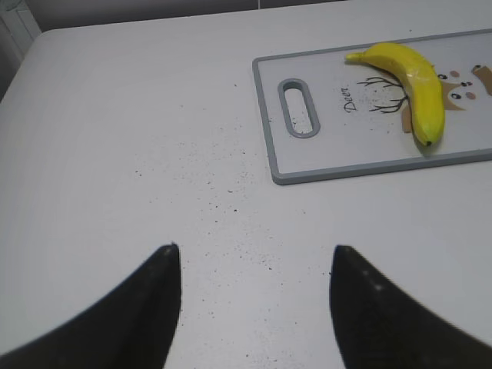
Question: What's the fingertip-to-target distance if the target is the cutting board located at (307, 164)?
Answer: I'd put it at 30.9cm.

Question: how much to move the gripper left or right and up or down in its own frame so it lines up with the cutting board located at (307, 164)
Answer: Move the gripper 6.2cm to the right and 6.6cm down.

